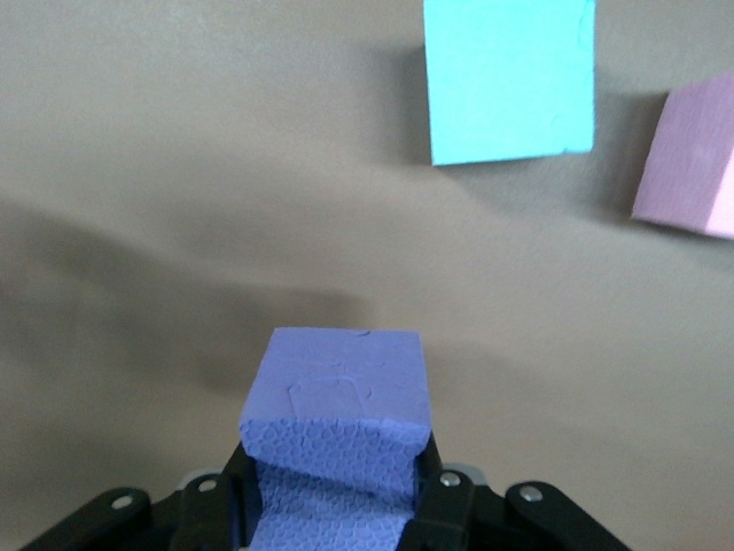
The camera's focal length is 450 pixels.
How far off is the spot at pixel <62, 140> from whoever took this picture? 246 millimetres.
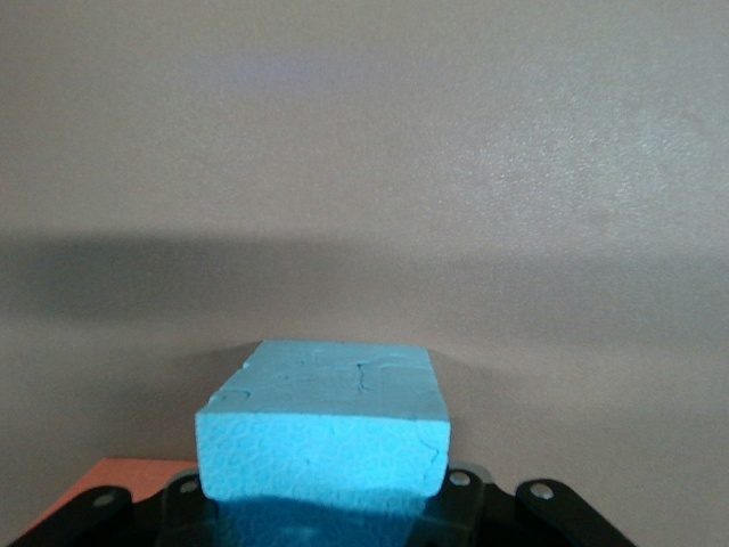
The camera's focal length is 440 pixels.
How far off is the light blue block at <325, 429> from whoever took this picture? 102 millimetres.
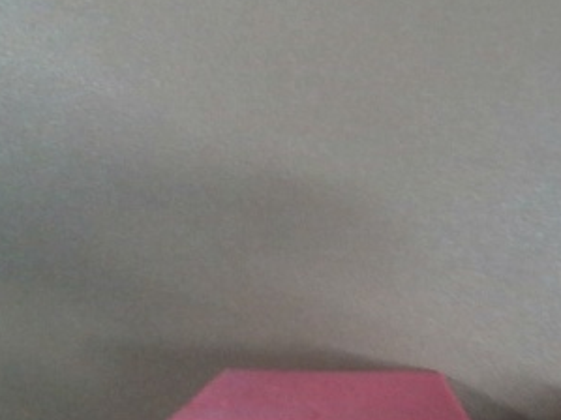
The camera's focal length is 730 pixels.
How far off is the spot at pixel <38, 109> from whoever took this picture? 206 millimetres.
